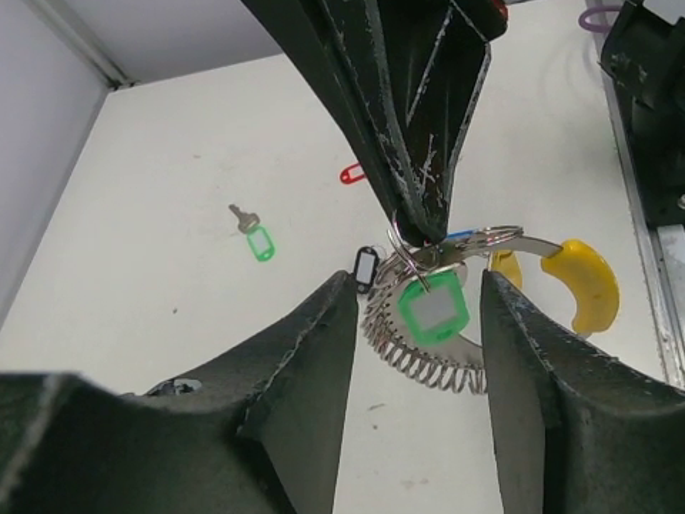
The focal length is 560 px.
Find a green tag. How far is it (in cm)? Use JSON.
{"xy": [437, 316], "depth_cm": 18.9}
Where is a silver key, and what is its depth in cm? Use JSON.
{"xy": [250, 220], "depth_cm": 62.4}
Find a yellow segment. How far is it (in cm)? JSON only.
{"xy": [577, 266], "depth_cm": 19.3}
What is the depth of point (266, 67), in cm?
77.0
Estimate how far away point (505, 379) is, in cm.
10.4
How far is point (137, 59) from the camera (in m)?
0.872
